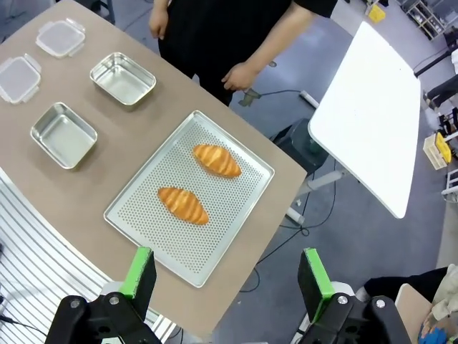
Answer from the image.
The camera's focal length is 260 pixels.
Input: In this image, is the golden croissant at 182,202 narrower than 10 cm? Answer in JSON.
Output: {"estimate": true}
